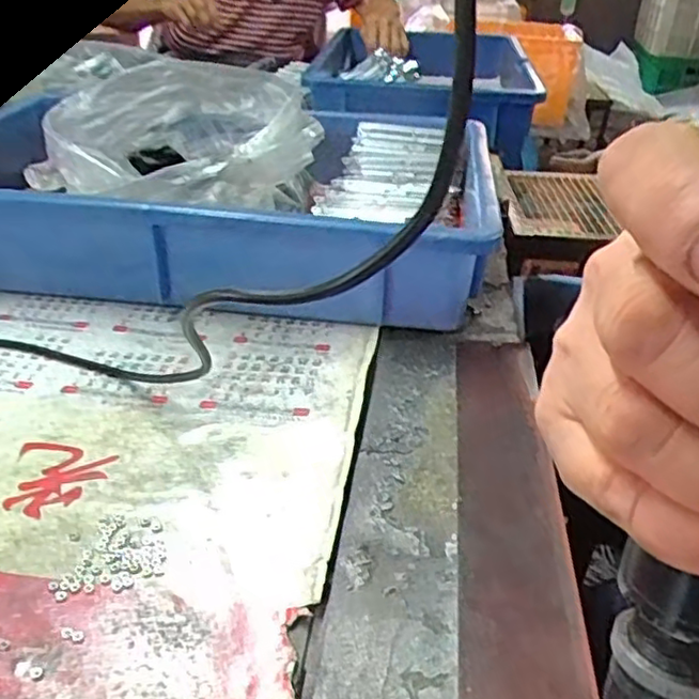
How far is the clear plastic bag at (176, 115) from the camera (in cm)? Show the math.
Edges: (42, 118), (316, 146)
Real size: about 21.5 cm
Apparent size = sqrt((316 - 42)^2 + (146 - 118)^2) = 275 px
Focal length: about 720 px
Depth = focal length * real size / apparent size = 720 * 21.5 / 275 = 56.3 cm
